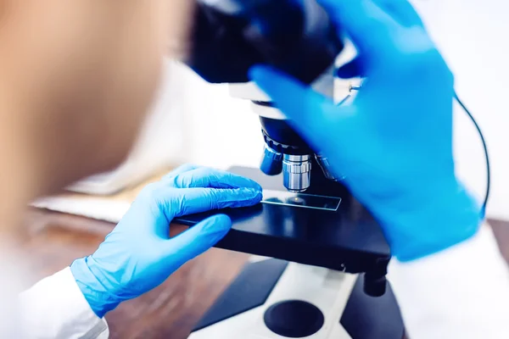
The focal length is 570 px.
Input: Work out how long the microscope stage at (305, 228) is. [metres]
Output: 0.143
